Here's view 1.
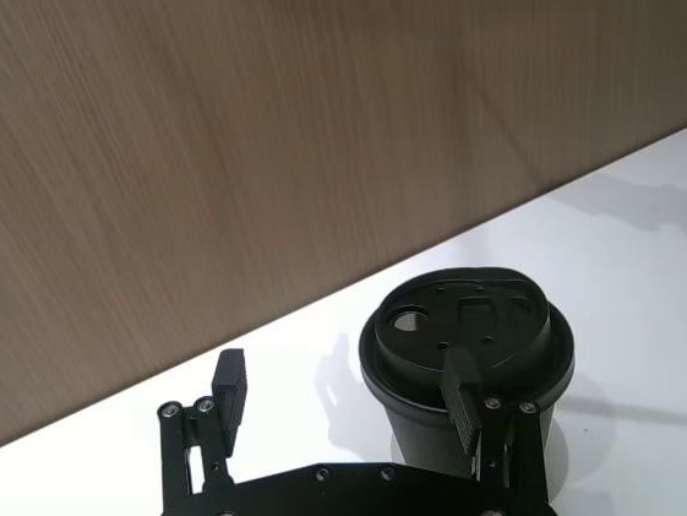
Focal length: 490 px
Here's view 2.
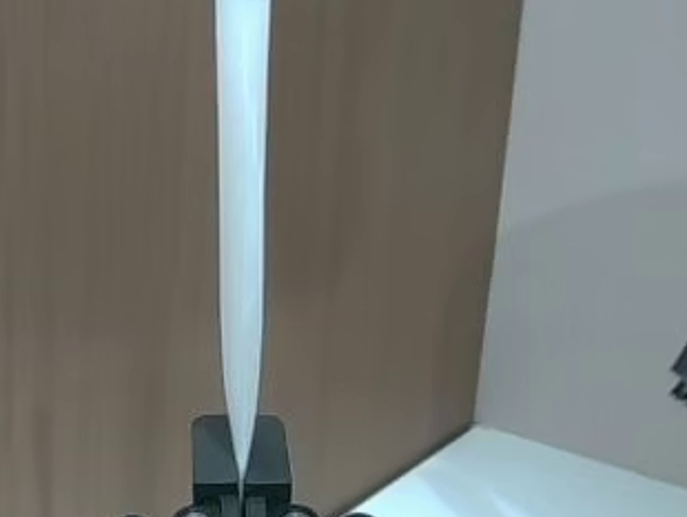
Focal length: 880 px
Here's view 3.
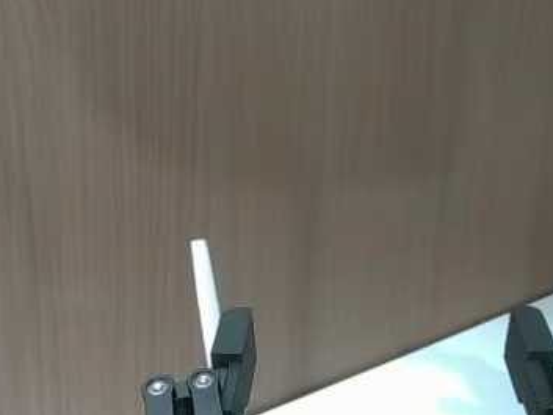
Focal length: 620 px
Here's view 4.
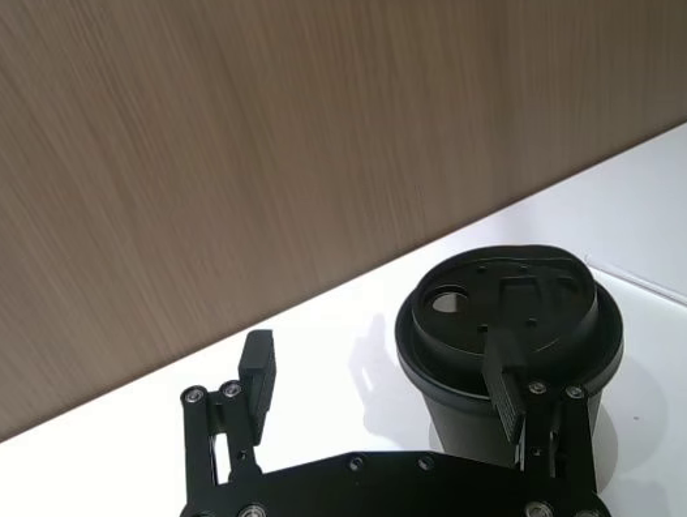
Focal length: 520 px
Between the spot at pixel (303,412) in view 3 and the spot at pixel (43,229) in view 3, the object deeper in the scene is the spot at pixel (303,412) in view 3.
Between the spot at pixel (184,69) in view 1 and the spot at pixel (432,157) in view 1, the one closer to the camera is the spot at pixel (184,69) in view 1.
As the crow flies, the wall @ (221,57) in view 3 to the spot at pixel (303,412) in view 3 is 29.8 cm.
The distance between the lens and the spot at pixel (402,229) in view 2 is 65.6 cm.
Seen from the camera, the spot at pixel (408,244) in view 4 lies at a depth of 44.0 cm.
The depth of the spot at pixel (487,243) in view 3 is 67.2 cm.
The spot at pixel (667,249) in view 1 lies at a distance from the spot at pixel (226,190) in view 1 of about 35.6 cm.
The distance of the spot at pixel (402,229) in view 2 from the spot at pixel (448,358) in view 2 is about 17.9 cm.
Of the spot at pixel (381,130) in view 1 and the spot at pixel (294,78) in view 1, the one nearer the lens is the spot at pixel (294,78) in view 1.
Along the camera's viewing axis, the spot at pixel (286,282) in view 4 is 40.3 cm out.
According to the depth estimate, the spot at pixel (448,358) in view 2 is 79.0 cm from the camera.
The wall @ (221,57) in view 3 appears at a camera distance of 41.8 cm.
